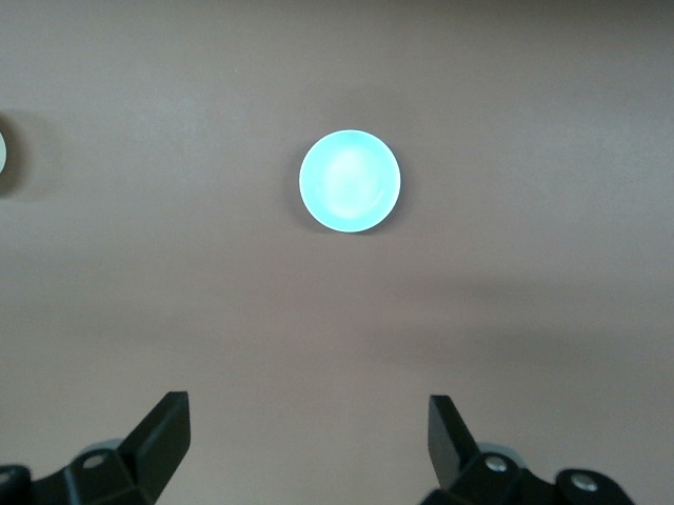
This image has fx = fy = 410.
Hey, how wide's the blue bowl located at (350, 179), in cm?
Maybe 12.6 centimeters.
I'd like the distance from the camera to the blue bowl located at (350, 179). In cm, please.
The blue bowl located at (350, 179) sits about 52.2 centimeters away.
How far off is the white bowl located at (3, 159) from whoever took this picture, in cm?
That's 52.6 centimeters.
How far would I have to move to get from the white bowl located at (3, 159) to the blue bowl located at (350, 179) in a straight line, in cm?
Roughly 45.2 centimeters.
